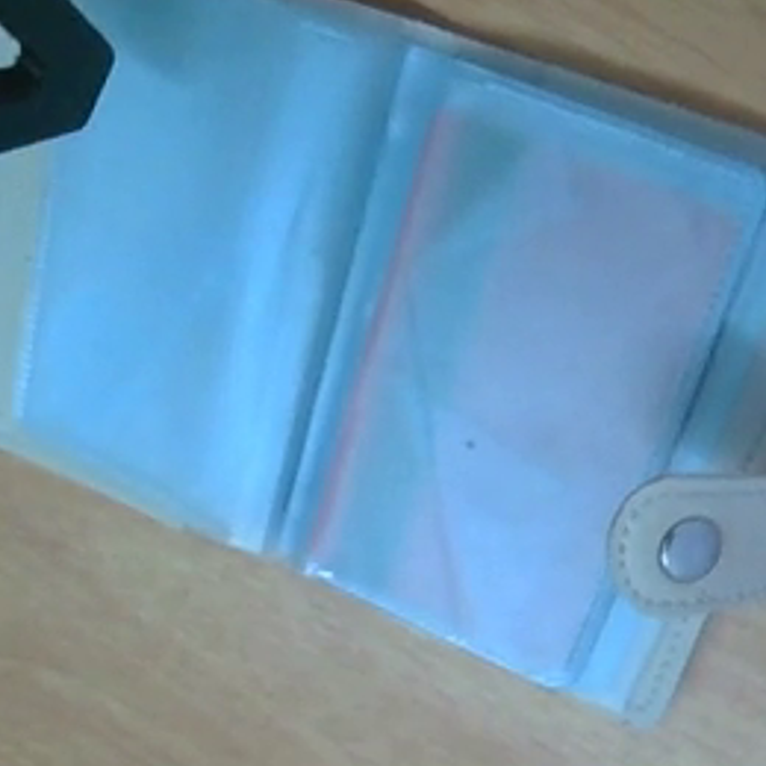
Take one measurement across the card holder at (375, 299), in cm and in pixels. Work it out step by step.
Real span ≈ 9.9 cm
Opposite edges: (298, 568), (469, 41)
Span in pixels = √((469 - 298)² + (568 - 41)²) = 554 px
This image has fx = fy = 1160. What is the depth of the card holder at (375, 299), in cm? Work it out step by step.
Distance from the camera = focal length · real span / span in pixels = 1160 · 9.9 / 554 = 20.7 cm
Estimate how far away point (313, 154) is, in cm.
19.7
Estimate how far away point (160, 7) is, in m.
0.20
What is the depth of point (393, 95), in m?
0.19
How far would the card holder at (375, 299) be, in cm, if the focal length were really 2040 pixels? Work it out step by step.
Distance from the camera = focal length · real span / span in pixels = 2040 · 9.9 / 554 = 36.5 cm
